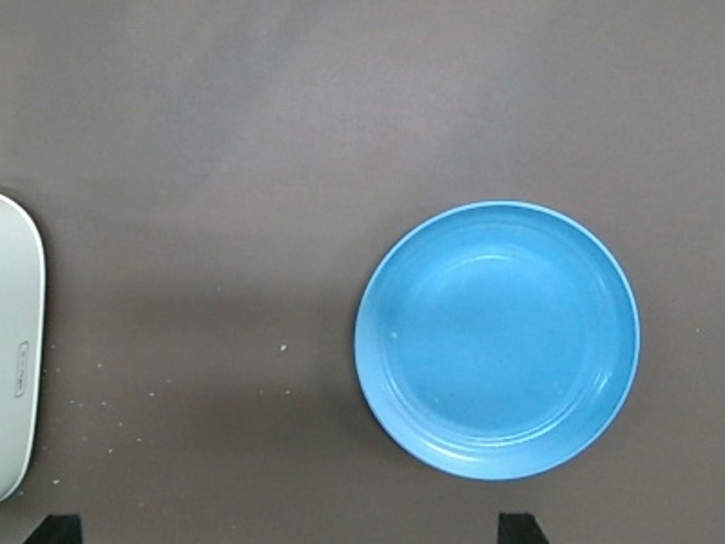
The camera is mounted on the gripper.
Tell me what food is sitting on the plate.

None; the plate is empty.

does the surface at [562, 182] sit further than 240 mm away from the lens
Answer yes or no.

Yes.

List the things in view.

A blue plate, part of a white rounded object, small pale crumbs and two dark gripper tips are in view.

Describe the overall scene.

A round blue plate rests on a plain grey-brown surface, right of center. Part of a white object with rounded corners shows at the left edge, and small pale crumbs are scattered near it. Two dark gripper tips poke in at the bottom.

